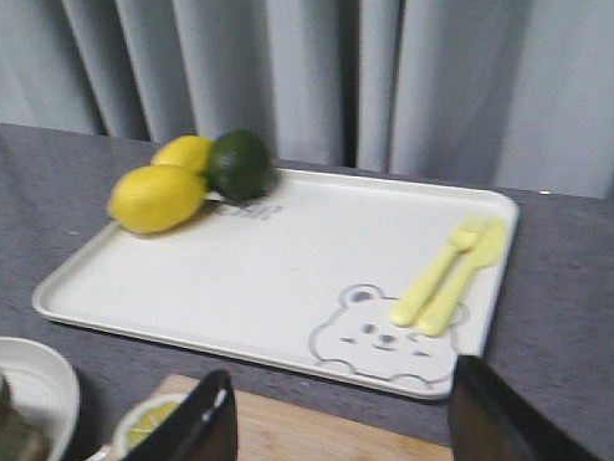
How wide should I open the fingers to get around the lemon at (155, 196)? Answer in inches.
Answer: approx. 3.4 in
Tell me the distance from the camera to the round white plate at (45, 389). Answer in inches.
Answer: approx. 16.8 in
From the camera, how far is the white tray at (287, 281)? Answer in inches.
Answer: approx. 20.9 in
